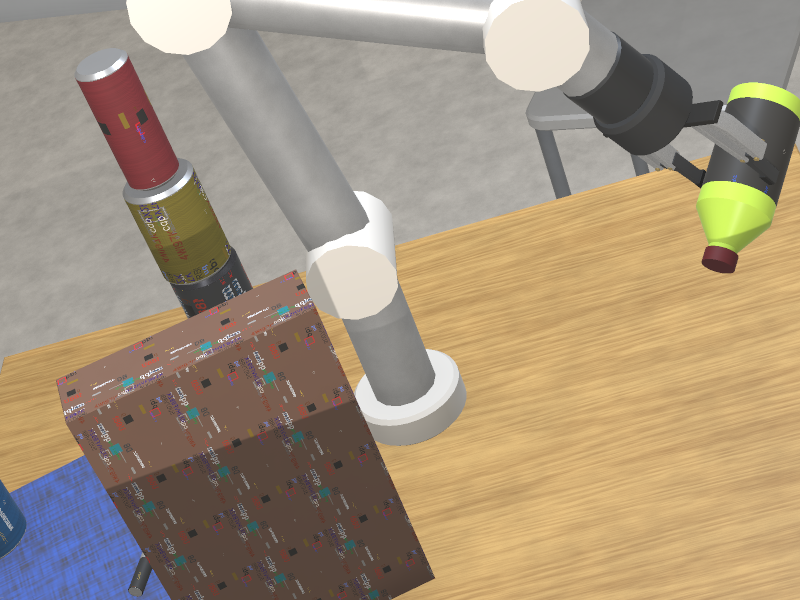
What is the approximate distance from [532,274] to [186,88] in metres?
2.719

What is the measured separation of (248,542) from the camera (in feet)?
4.239

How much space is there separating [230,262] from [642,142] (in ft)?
1.553

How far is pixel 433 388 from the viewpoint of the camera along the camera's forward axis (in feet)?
4.992

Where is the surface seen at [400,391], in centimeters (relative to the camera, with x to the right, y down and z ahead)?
(0.0, 8.7, 150.6)

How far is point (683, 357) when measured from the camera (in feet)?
4.918

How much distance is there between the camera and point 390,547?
1343 mm

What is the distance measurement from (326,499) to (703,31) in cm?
169.2

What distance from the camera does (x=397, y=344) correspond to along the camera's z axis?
147.6 cm

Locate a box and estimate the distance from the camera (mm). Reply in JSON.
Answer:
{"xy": [246, 457], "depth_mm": 1247}

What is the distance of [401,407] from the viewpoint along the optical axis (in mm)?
1514

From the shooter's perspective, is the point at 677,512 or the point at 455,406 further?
the point at 455,406

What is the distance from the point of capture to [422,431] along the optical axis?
4.948ft

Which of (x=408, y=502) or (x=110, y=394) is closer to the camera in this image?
(x=110, y=394)

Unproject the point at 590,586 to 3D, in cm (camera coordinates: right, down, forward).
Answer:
(15.8, 23.8, 131.8)

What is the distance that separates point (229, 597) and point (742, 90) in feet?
2.078

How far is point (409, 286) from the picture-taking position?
5.650 feet

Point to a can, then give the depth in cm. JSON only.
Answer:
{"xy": [180, 227], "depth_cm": 154.2}

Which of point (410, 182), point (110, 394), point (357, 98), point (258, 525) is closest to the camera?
point (110, 394)
